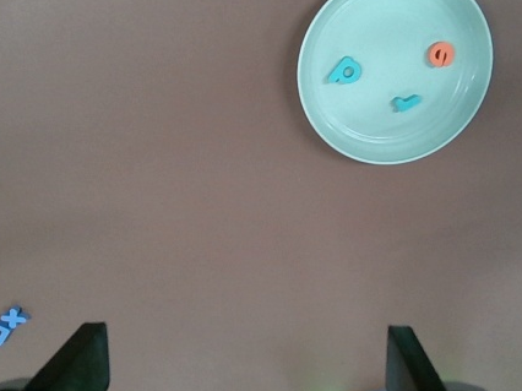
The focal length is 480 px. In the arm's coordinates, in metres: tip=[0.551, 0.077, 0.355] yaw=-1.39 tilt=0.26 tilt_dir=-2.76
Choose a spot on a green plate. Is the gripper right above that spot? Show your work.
Green plate: pixel (324, 101)
Spot straight below the gripper: (251, 97)
Offset right in the picture ~ 0.077 m
Offset up in the picture ~ -0.004 m
Picture right, in the arm's axes = (cos(yaw), sin(yaw)) = (cos(-1.39), sin(-1.39)) = (0.180, -0.984)
Picture up, in the arm's axes = (-sin(yaw), cos(yaw)) = (0.984, 0.180)
Move = offset right * picture right + offset up * picture up = 0.077 * (0.180, -0.984) + (-0.004) * (0.984, 0.180) = (0.010, -0.076) m
Goal = tip + move = (0.551, 0.077) + (0.010, -0.076) = (0.561, 0.001) m
Length of the move = sqrt(0.010**2 + (-0.076)**2) = 0.077 m
Lined up (within 0.02 m)? 0.077 >= 0.02, so no
